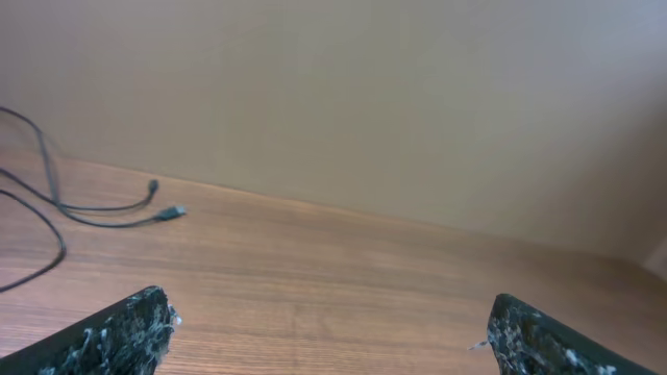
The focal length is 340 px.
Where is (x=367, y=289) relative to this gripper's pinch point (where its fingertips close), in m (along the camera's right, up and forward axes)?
(0.047, -0.108, 0.378)

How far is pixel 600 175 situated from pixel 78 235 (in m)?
0.965

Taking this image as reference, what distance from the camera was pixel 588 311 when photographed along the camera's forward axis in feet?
1.916

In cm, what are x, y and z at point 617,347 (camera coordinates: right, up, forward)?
(43.3, -24.4, 51.2)

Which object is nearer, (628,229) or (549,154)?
(549,154)

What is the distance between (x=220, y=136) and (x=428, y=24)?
403 millimetres

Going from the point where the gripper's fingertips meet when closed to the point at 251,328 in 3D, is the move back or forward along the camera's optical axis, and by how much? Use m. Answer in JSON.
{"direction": "forward", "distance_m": 0.263}

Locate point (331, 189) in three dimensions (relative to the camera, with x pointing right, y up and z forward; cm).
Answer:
(-0.5, -0.2, 66.4)

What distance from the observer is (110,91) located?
1.764 ft

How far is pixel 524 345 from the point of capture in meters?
0.079

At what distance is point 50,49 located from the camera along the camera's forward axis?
0.503m

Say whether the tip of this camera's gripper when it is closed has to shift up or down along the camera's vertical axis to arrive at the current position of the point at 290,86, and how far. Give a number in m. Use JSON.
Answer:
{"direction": "up", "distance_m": 0.205}

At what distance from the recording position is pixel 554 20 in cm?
58.5

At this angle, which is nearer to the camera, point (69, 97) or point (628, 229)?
point (69, 97)

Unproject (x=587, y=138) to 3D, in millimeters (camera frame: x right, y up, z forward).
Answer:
(524, 104, 694)

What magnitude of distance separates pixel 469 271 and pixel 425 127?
27.3 centimetres

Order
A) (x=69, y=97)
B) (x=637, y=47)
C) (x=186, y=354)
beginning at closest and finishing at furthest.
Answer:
(x=186, y=354), (x=69, y=97), (x=637, y=47)

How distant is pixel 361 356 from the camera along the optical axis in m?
0.364

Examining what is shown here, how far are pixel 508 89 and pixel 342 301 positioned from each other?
494mm

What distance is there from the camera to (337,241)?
56.8 cm

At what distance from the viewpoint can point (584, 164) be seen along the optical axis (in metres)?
0.721

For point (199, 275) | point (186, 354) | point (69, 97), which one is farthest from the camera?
point (69, 97)

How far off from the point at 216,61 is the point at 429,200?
481mm

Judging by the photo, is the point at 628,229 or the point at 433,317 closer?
the point at 433,317

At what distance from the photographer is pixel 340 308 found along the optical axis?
421mm

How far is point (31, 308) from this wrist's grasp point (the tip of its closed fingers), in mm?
358

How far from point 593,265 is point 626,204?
0.534 ft
